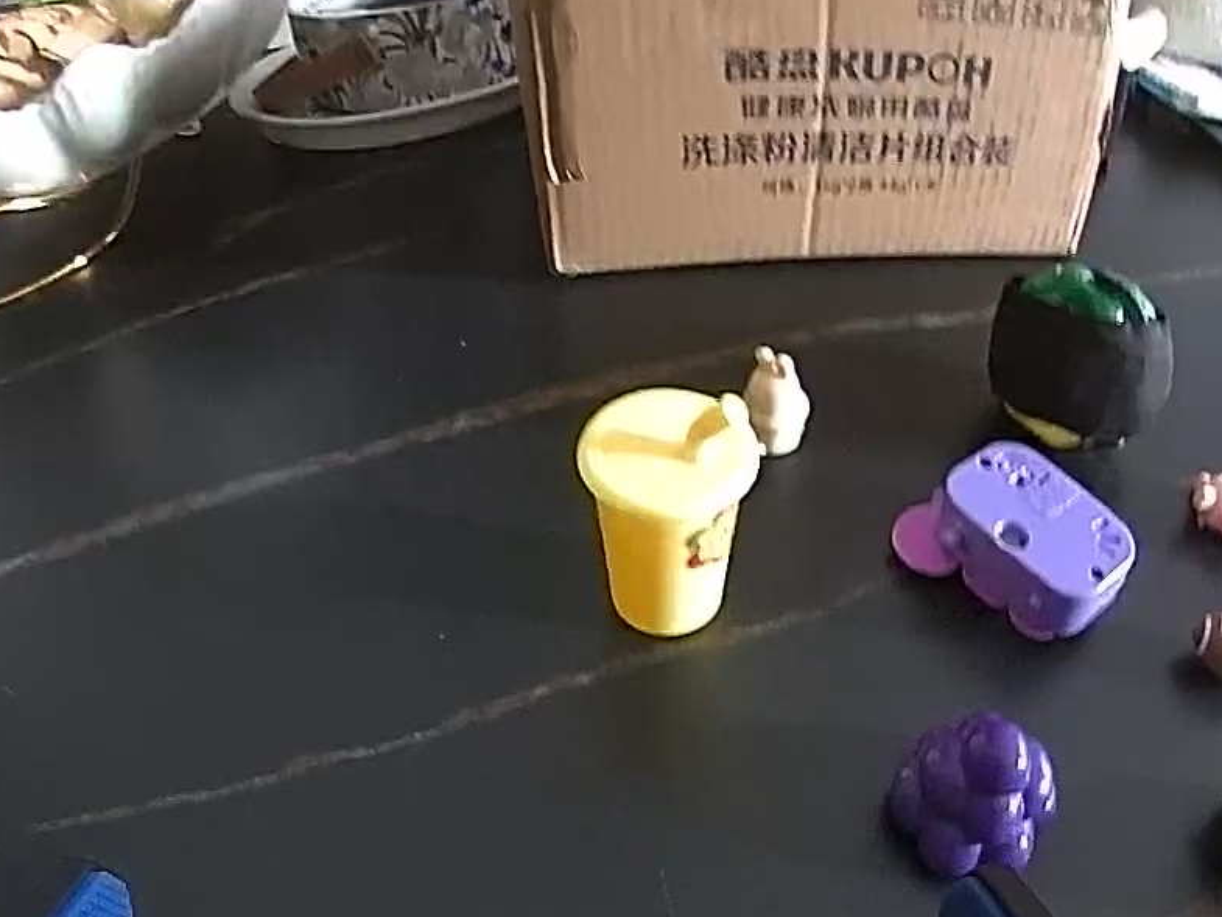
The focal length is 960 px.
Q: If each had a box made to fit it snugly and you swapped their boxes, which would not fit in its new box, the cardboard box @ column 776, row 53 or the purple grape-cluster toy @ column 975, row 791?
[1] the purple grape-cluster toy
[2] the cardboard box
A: 2
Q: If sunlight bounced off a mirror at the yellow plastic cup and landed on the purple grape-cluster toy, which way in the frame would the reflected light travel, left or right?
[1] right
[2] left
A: 1
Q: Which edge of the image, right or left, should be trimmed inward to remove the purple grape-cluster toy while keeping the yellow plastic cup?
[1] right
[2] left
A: 1
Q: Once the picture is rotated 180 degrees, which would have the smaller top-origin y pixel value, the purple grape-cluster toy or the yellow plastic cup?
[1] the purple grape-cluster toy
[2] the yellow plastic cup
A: 1
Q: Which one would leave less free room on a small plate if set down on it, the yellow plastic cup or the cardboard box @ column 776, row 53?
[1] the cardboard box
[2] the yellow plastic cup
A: 1
